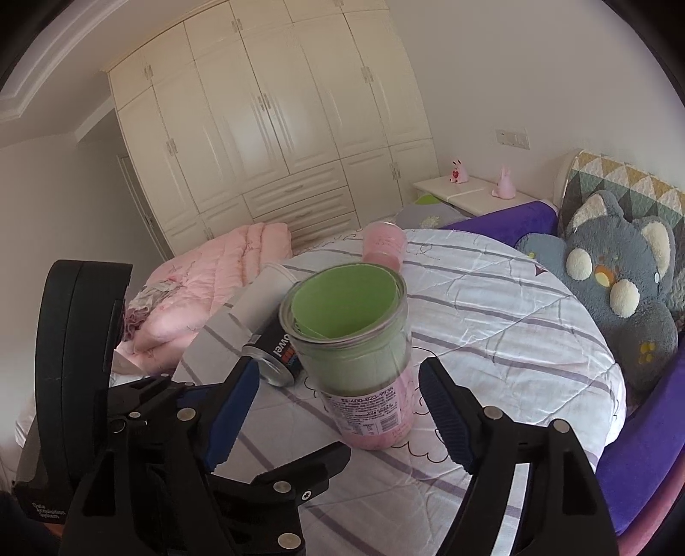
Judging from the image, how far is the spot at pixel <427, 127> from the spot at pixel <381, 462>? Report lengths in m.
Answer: Just about 2.20m.
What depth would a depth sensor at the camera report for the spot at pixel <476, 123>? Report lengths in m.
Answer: Looks like 1.16m.
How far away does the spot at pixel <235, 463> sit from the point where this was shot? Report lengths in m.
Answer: Looks like 0.19m.
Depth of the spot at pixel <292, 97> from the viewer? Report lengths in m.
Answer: Around 1.49m.
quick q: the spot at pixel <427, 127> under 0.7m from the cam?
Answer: no
